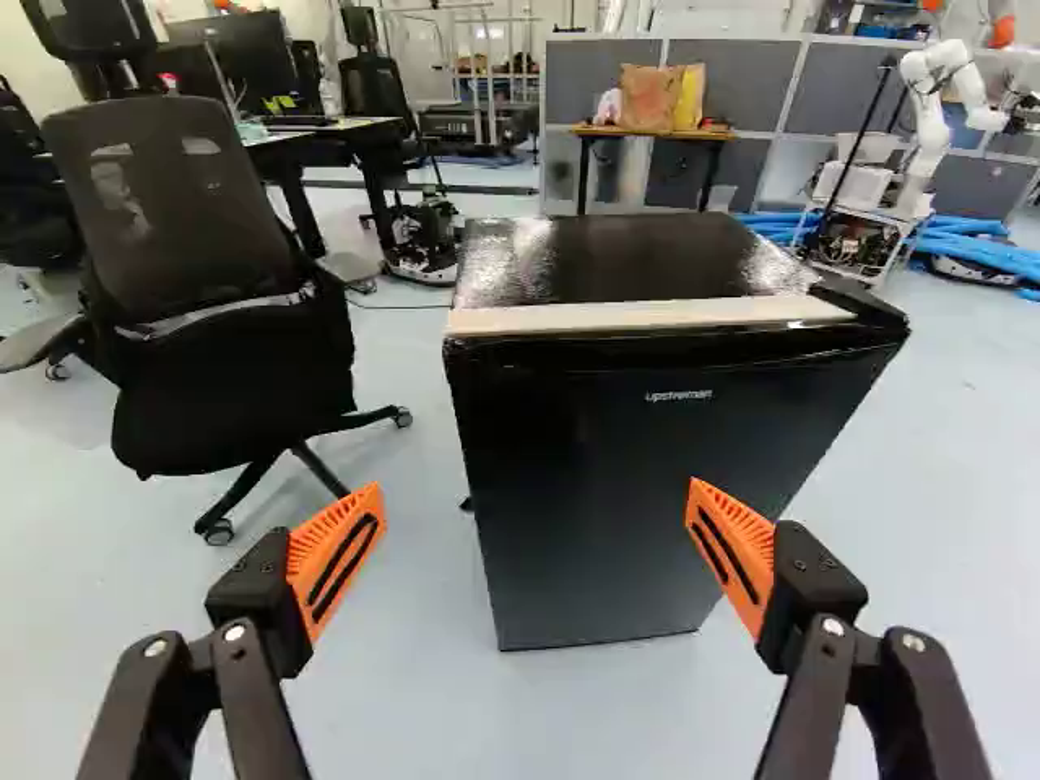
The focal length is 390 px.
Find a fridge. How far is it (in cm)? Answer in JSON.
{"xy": [650, 416], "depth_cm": 41.2}
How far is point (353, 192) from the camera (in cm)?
394.9
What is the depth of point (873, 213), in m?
2.191
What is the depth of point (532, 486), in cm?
47.2
